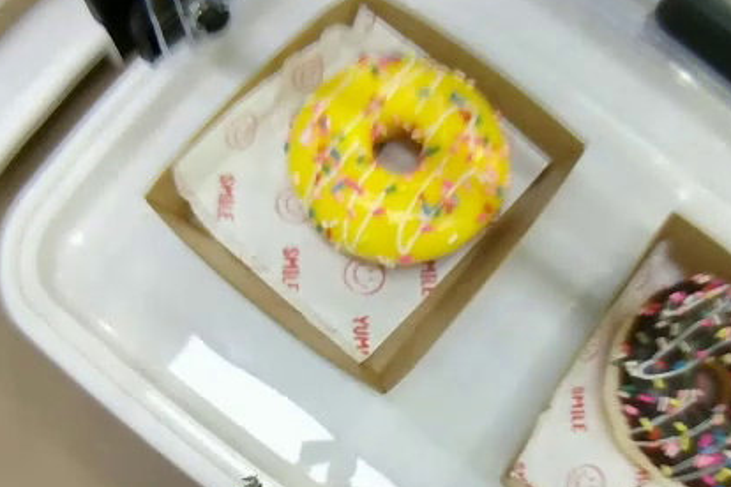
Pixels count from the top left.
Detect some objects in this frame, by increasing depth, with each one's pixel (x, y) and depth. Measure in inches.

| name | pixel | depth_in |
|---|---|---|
| yellow frosted donut | [368, 210] | 9.8 |
| white paper liner | [233, 179] | 10.6 |

